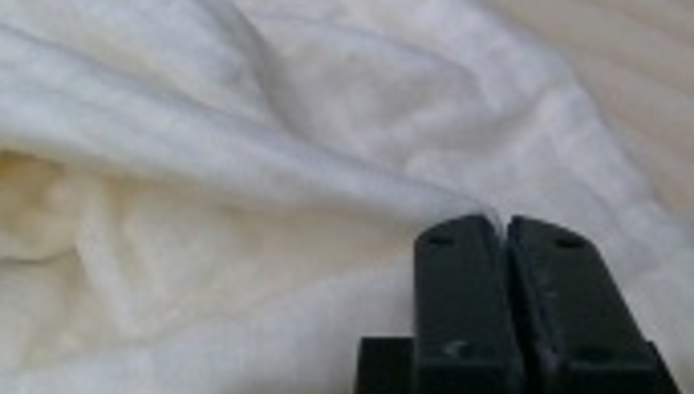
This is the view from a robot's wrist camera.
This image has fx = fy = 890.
Input: Quick one: depth of the cloth at (54, 205) in metres?
Output: The camera is separated from the cloth at (54, 205) by 0.115 metres.
Input: Please tell me the depth of pixel (152, 30) as seen from the camera. Answer in metres.
Output: The range from the camera to pixel (152, 30) is 0.125 metres.
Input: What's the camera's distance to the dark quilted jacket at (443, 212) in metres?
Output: I can't tell, because I don't see any dark quilted jacket.
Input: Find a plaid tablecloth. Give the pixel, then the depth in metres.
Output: I don't see a plaid tablecloth.
